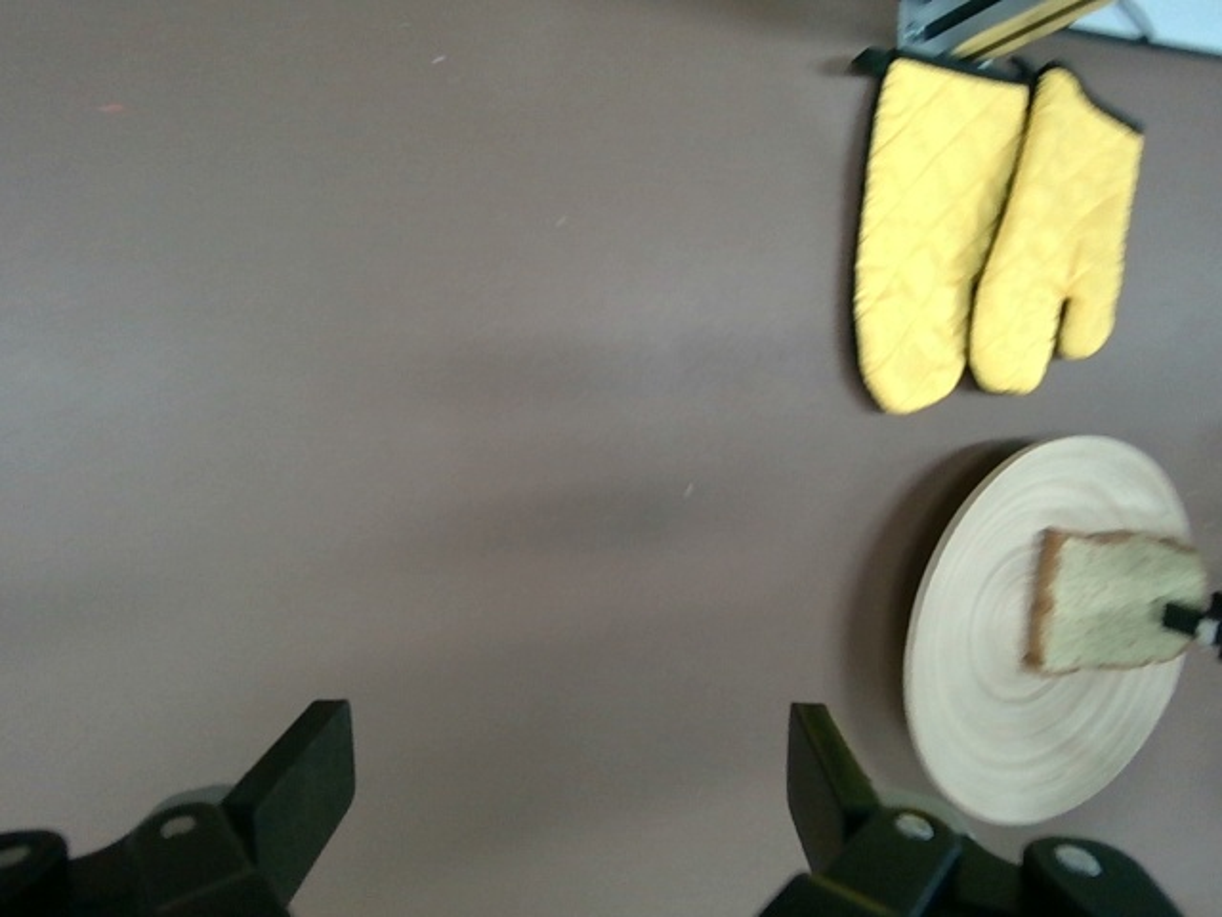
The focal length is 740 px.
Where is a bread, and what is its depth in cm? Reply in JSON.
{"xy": [1104, 583], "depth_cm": 58.7}
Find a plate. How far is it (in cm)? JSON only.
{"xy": [1016, 744], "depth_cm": 59.7}
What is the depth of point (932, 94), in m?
0.487
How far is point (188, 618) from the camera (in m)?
0.370
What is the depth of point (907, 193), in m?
0.493
